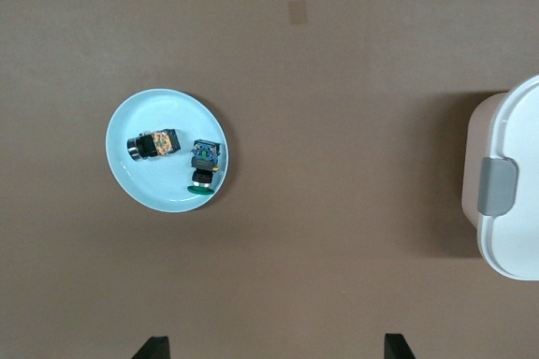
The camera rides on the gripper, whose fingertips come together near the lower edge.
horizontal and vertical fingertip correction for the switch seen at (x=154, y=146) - 20.3 cm to the left, 11.5 cm up
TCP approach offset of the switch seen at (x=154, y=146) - 36.8 cm
